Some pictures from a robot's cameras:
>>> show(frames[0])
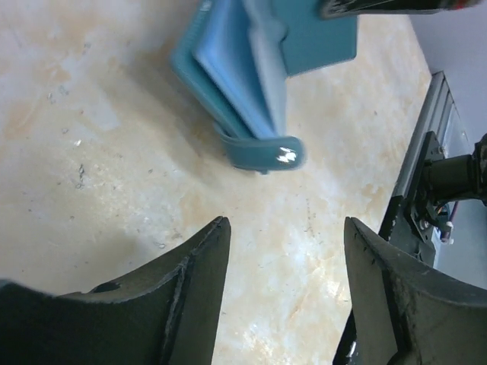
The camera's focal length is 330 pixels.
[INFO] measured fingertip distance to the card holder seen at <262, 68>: 106 millimeters
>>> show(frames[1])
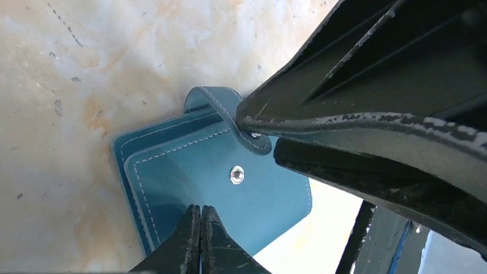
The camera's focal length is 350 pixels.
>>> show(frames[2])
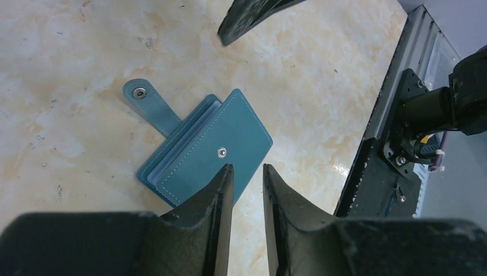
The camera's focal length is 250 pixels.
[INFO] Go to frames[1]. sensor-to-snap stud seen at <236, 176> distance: 167 millimeters
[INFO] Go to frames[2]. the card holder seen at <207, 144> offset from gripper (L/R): 30 millimeters to the left
